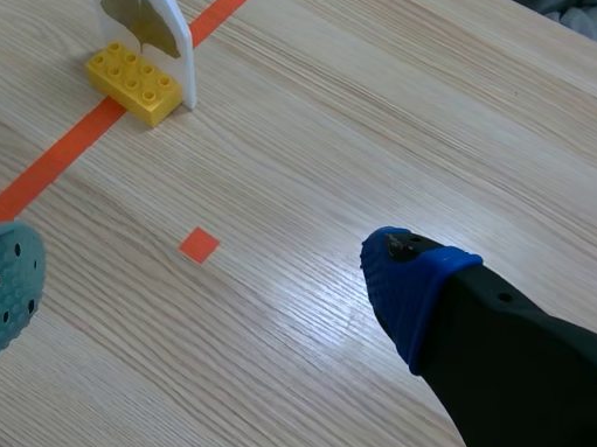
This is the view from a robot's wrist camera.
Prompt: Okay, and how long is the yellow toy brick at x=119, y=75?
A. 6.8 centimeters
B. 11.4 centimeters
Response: A

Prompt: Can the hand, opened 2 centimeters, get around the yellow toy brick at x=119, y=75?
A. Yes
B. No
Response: B

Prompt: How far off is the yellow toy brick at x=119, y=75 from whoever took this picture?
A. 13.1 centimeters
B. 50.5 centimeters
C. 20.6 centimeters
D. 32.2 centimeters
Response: D

